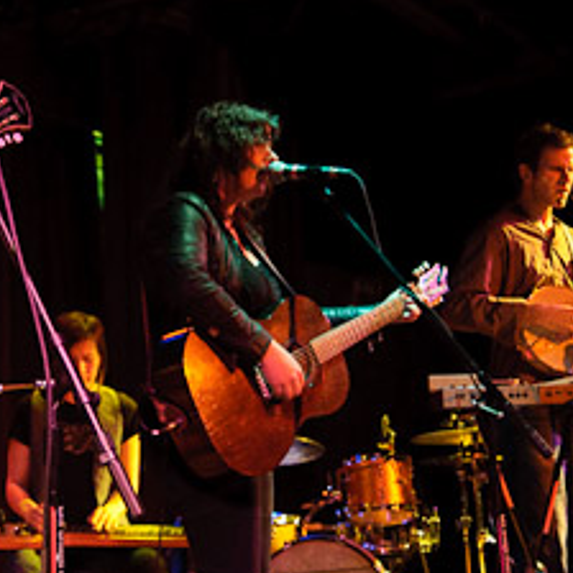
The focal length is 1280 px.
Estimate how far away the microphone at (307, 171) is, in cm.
431.2
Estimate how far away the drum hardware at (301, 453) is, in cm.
592.4
